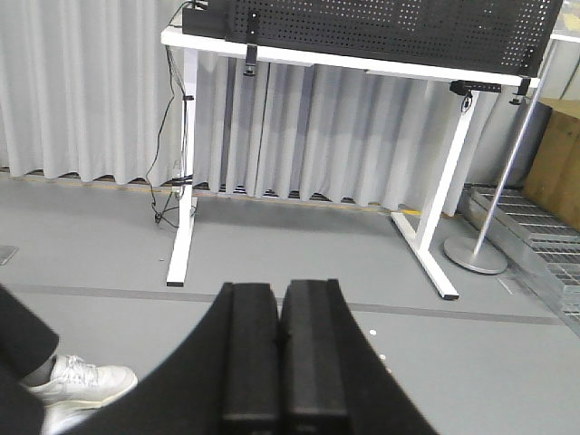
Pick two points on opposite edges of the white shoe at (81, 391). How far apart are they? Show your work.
True size ≈ 10.3 cm
Edge pixels: (78, 409), (86, 364)
Size in the image = √((86 − 78)² + (409 − 364)²) = 46 px
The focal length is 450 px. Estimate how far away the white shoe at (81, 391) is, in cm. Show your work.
Distance = focal length × true size / size in the image = 450 × 10.3 / 46 = 100.8 cm
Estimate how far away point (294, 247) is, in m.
1.89
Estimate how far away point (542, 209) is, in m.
2.13
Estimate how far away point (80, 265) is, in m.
1.60
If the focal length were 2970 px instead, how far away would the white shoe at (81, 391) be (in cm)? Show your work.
Distance = focal length × true size / size in the image = 2970 × 10.3 / 46 = 665.0 cm
